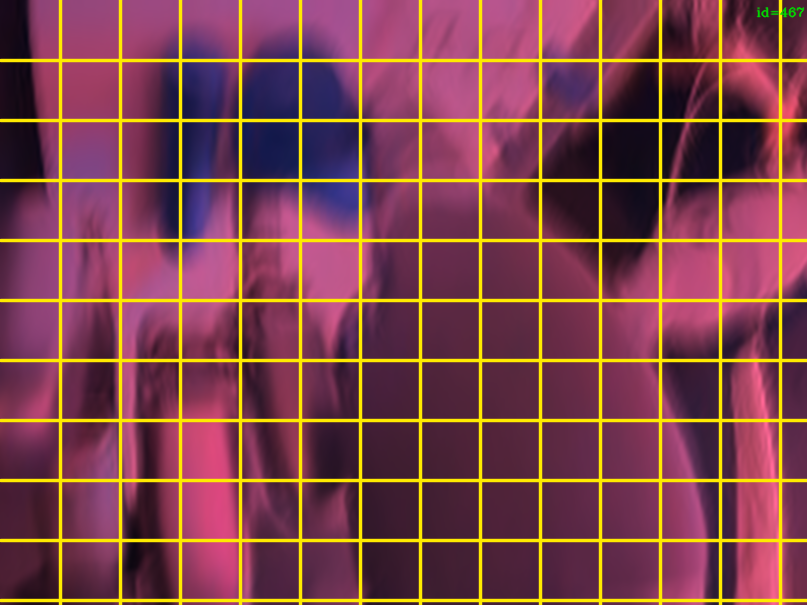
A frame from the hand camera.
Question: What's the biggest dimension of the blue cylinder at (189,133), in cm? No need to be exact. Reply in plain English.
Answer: It's 5 cm long.

